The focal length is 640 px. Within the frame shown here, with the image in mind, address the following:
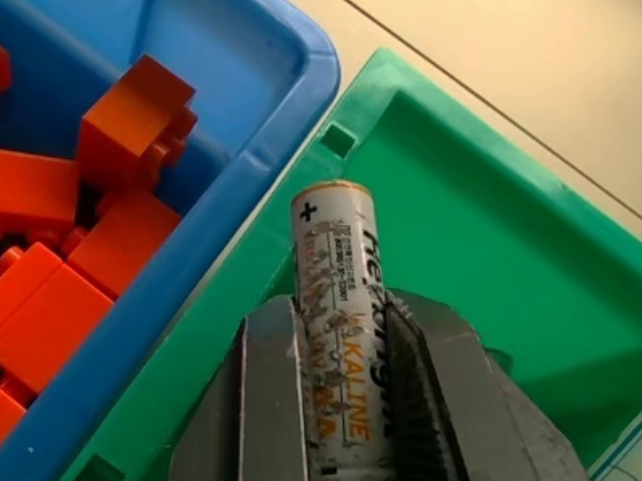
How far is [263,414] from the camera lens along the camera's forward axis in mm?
66

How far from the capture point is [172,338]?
116 millimetres

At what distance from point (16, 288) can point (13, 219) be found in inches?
0.84

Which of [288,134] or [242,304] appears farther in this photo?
[288,134]

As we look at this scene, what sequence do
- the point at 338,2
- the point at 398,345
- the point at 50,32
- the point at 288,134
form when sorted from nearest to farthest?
1. the point at 398,345
2. the point at 288,134
3. the point at 50,32
4. the point at 338,2

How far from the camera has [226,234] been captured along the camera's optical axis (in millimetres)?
139

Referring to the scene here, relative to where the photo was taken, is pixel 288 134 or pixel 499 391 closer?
pixel 499 391

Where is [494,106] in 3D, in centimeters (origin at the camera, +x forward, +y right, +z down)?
(29.6, 7.8, -6.0)

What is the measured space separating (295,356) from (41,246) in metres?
0.114

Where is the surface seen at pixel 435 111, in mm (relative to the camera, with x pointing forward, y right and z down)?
(162, 28, -32)

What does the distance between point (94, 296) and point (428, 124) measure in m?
0.098

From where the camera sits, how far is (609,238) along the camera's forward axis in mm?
172

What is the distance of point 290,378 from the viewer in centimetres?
7.2

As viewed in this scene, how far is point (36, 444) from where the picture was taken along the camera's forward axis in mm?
111

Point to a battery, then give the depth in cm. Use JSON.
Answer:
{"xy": [338, 283], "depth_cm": 9.3}

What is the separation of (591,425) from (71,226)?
0.155 meters

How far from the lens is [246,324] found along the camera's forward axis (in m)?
0.086

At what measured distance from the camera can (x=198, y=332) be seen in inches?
4.67
